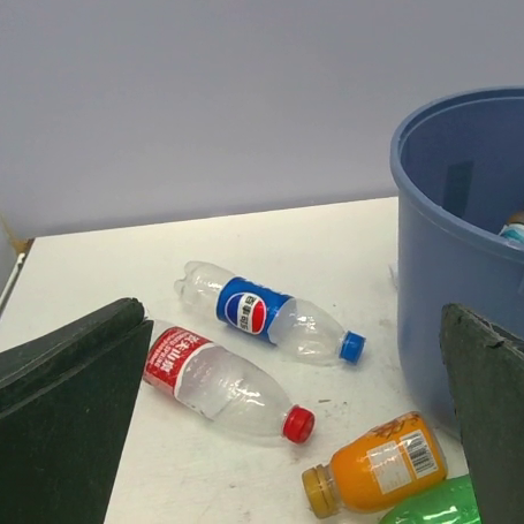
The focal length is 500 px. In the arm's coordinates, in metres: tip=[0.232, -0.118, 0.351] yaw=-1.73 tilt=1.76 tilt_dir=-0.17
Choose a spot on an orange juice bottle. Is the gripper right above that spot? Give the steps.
Orange juice bottle: pixel (387, 465)
Going straight down, the gripper lands: below the image
Gap right in the image ≈ 0.058 m
Gap up in the image ≈ 0.097 m
Image right, in the arm's axes = (cos(yaw), sin(yaw)) = (cos(-1.73), sin(-1.73)) = (-0.159, -0.987)
Image up, in the arm's axes = (-sin(yaw), cos(yaw)) = (0.987, -0.159)
Move = gap right * image right + gap up * image up = 0.058 * (-0.159, -0.987) + 0.097 * (0.987, -0.159) = (0.087, -0.073) m
Target = tip + move = (0.232, -0.118) + (0.087, -0.073) = (0.319, -0.191) m
Distance to move = sqrt(0.087^2 + (-0.073)^2) = 0.114 m
Lined up (within 0.02 m)? 0.114 >= 0.02, so no
